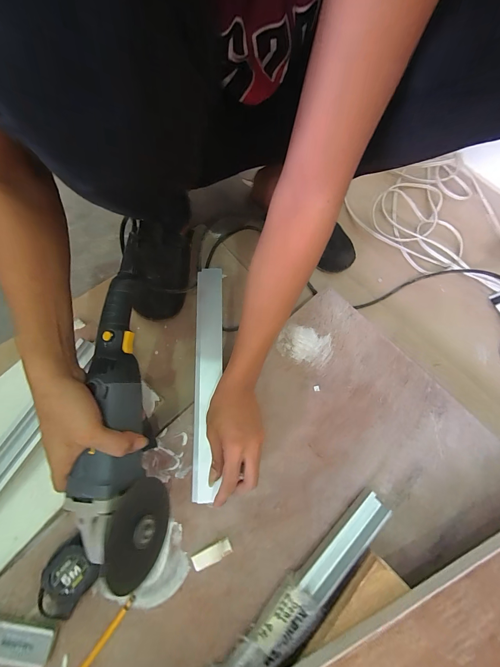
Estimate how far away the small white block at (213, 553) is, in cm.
37.3
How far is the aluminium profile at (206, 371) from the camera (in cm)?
43.8
